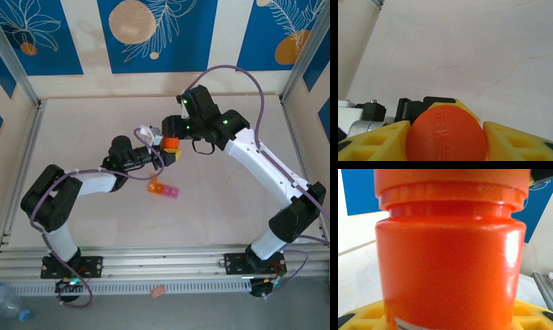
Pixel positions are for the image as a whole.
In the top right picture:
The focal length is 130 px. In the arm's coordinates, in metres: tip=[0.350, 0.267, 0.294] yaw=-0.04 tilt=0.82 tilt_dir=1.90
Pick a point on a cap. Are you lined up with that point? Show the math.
Cap: pixel (438, 144)
Where the gripper would land if lowered straight down: (446, 127)
Error right in the picture ≈ 0.000 m
Error up in the picture ≈ -0.009 m
Picture right, in the arm's axes = (cos(yaw), sin(yaw)) = (cos(-0.04), sin(-0.04)) = (0.999, -0.040)
Picture up, in the arm's axes = (-sin(yaw), cos(yaw)) = (0.040, 0.999)
Move = error right × picture right + error up × picture up = 0.000 × (0.999, -0.040) + (-0.009) × (0.040, 0.999) = (0.000, -0.009) m
New position = tip + move = (0.350, 0.267) + (0.000, -0.009) = (0.350, 0.258) m
Distance to move = √(0.000² + (-0.009)²) = 0.009 m
Lined up (within 0.02 m)? 0.009 < 0.02, so yes
